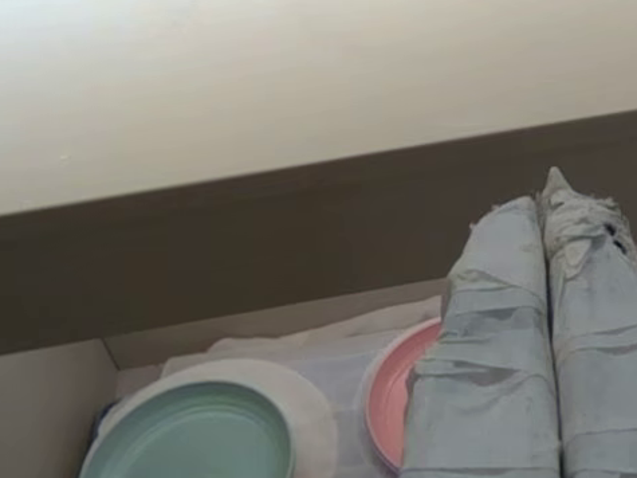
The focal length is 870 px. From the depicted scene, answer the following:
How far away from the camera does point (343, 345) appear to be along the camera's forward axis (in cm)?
89.4

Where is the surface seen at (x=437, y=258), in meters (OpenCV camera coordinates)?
(0.065, 0.010, 0.457)

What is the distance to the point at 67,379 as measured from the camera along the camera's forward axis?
34.80 inches

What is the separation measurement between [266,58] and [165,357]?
57.2 cm

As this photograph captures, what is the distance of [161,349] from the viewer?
99.8 cm

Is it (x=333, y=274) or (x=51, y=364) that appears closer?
(x=333, y=274)

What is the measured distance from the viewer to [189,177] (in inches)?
16.85

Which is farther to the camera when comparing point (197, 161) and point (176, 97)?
point (176, 97)

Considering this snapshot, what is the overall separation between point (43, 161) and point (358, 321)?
513mm

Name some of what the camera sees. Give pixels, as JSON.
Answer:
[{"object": "pink plate", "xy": [394, 403]}]

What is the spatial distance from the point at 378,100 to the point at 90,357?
0.596 metres

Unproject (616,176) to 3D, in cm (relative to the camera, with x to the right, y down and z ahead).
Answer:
(15.3, -3.2, 42.6)

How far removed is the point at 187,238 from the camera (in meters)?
0.445

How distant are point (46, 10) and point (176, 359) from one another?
0.481 m

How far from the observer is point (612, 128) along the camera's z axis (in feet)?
1.334

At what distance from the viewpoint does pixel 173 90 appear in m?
0.495

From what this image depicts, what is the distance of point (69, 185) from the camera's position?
0.441m
